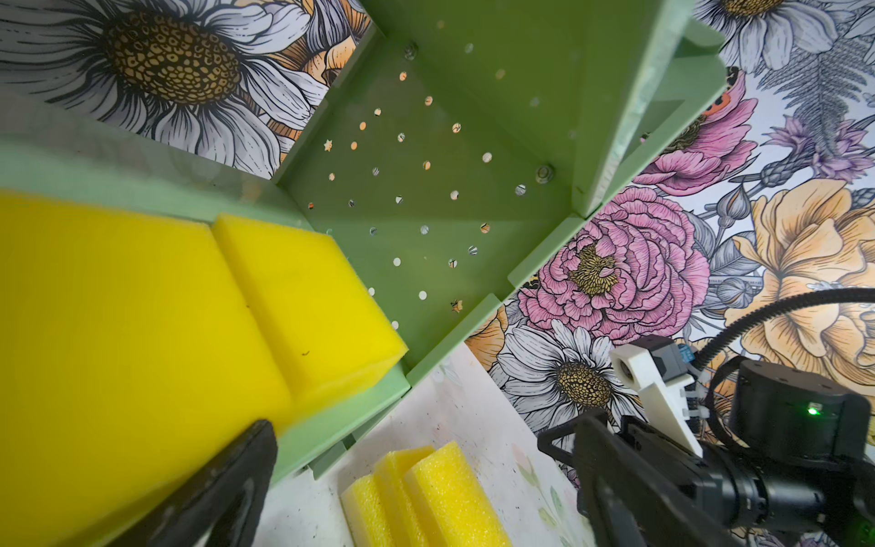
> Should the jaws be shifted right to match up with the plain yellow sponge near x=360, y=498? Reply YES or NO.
NO.
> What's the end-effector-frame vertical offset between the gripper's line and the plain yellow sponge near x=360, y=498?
Down 174 mm.
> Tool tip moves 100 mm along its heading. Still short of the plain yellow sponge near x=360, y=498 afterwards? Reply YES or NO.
NO.
